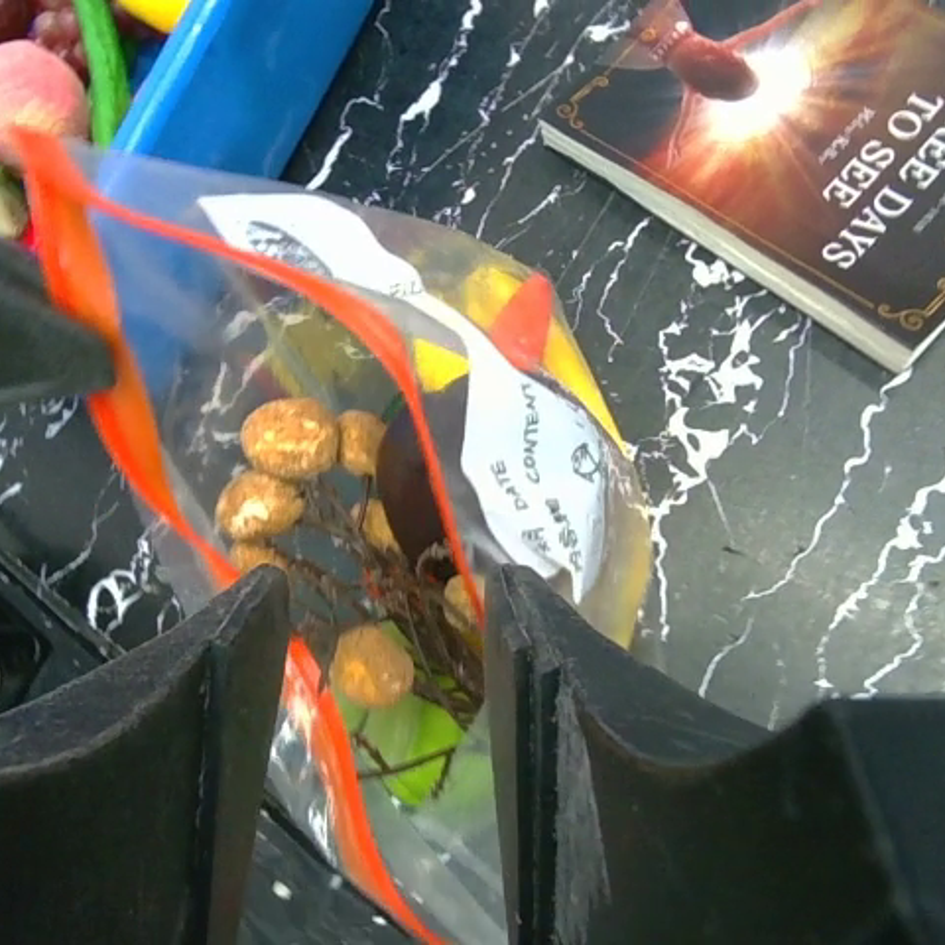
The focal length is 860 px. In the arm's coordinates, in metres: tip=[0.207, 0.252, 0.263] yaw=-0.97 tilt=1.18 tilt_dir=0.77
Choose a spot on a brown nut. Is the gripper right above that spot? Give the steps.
Brown nut: pixel (286, 438)
Spot straight below the gripper: (613, 662)
Gap right in the picture ≈ -0.035 m
Gap up in the picture ≈ 0.039 m
Picture right, in the arm's axes = (cos(yaw), sin(yaw)) = (cos(-0.97), sin(-0.97)) = (0.565, -0.825)
Picture up, in the arm's axes = (-sin(yaw), cos(yaw)) = (0.825, 0.565)
Move = gap right × picture right + gap up × picture up = -0.035 × (0.565, -0.825) + 0.039 × (0.825, 0.565) = (0.012, 0.051) m
Goal = tip + move = (0.207, 0.252) + (0.012, 0.051) = (0.219, 0.303) m
Distance to move = √(0.012² + 0.051²) = 0.052 m
Lined up (within 0.02 m)? 0.052 ≥ 0.02, so no
